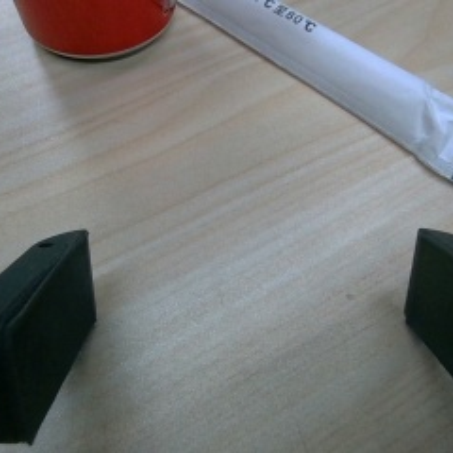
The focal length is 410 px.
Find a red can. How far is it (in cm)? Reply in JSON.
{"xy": [85, 29], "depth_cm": 13.5}
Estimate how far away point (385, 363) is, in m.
0.097
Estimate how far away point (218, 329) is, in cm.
10.0
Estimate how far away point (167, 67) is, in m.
0.146
